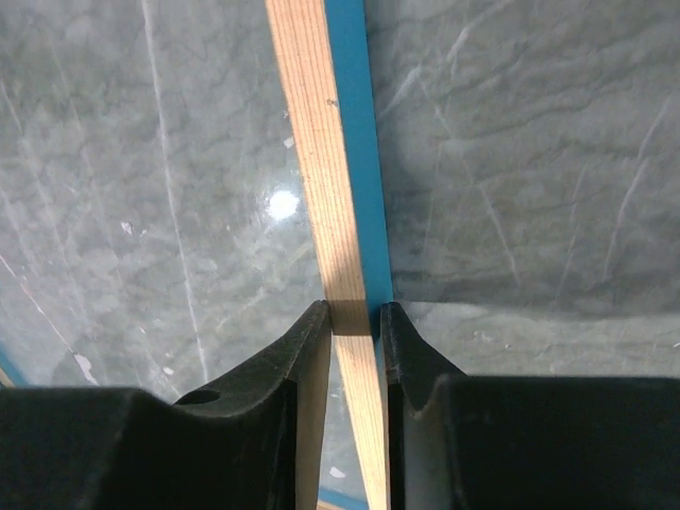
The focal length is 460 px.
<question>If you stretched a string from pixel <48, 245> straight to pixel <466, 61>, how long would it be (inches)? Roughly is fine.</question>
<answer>Looks like 9 inches.</answer>
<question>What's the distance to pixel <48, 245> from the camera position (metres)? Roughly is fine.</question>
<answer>0.24 metres from the camera.</answer>
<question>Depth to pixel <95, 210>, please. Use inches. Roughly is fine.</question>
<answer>Around 8 inches.</answer>
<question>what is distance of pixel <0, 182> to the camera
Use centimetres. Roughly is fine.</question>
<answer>Looks like 22 centimetres.</answer>
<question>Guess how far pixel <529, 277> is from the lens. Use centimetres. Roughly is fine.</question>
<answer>Around 13 centimetres.</answer>
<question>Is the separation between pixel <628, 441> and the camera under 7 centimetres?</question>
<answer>Yes</answer>
